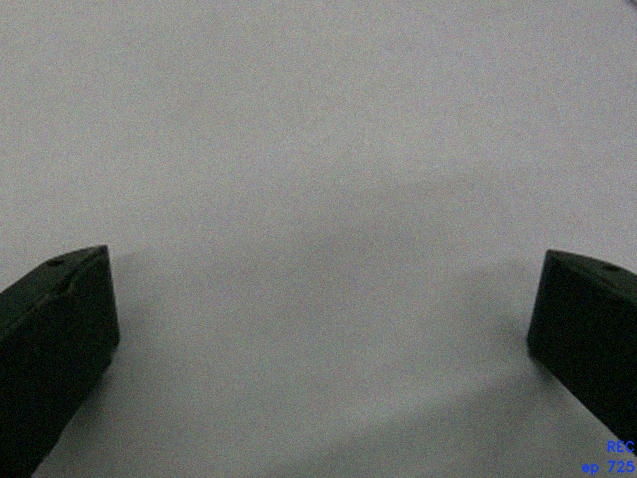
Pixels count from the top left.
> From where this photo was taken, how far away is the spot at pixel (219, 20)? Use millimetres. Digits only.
152
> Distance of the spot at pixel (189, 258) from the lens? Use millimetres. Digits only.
112
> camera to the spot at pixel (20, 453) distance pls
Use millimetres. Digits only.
59
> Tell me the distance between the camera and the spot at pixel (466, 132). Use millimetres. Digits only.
135
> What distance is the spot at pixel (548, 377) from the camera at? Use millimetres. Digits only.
105
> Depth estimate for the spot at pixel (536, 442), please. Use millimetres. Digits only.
99
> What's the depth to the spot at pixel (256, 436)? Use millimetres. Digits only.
95
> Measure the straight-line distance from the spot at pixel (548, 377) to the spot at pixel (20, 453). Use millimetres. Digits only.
107
